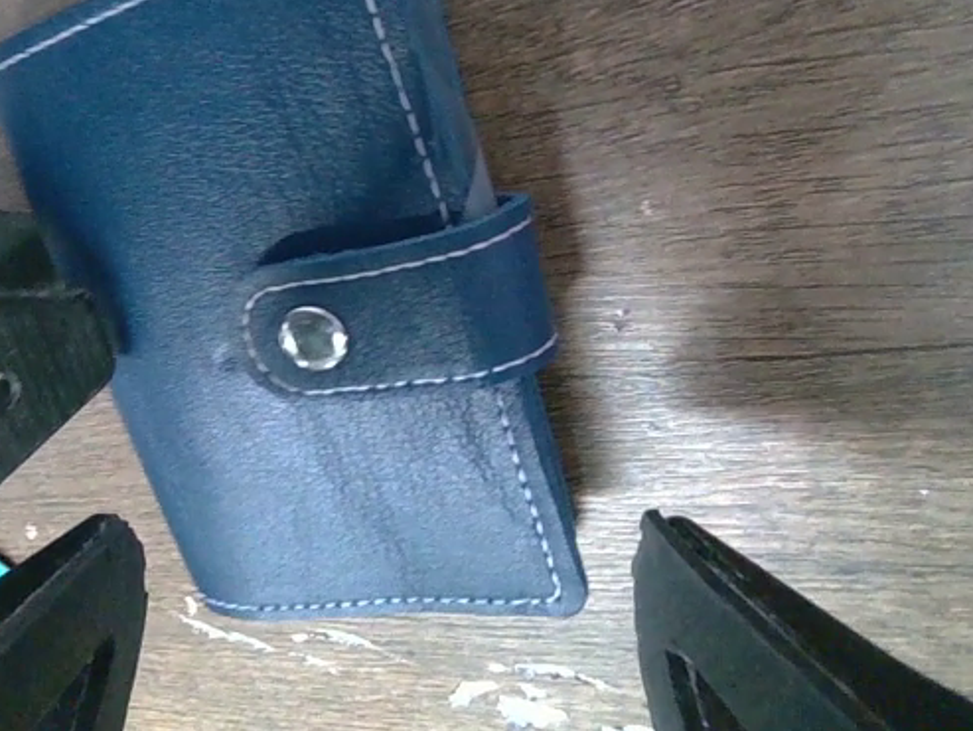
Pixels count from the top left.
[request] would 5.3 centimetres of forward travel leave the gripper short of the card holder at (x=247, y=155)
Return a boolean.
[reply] False
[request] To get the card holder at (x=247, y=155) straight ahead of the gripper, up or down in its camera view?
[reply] Up
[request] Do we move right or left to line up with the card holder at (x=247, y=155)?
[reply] Left
